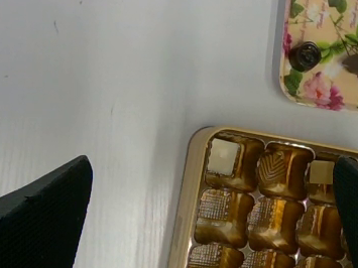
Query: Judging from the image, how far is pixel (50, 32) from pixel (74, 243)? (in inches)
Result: Estimated: 9.2in.
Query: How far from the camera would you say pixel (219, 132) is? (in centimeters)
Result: I'd say 30.0cm.
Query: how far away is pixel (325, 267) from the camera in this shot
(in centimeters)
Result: 33.3cm or so.
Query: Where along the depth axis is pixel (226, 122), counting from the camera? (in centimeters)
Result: Close to 35.0cm.
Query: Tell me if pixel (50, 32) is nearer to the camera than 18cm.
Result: no
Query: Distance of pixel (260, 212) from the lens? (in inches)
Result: Approximately 13.2in.
